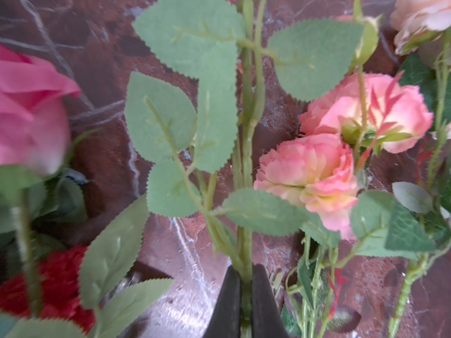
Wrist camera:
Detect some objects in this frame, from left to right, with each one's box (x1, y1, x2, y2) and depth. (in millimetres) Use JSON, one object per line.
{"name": "pink rose", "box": [254, 134, 358, 239], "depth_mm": 112}
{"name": "pink rose", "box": [299, 74, 433, 153], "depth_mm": 111}

